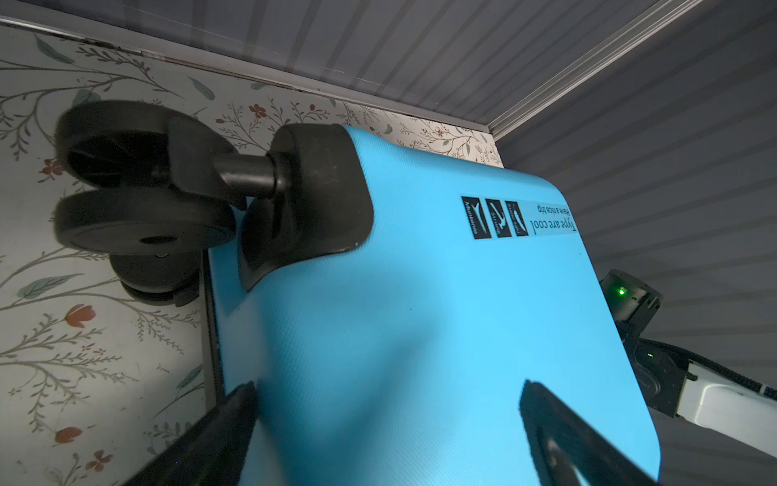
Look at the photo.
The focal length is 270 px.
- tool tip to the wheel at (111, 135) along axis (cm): 2.8
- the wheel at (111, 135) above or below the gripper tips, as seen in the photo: above
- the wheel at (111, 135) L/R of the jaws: left
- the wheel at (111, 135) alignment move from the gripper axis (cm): 8.4 to the left; 7.8 up
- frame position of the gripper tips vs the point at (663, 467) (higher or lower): higher
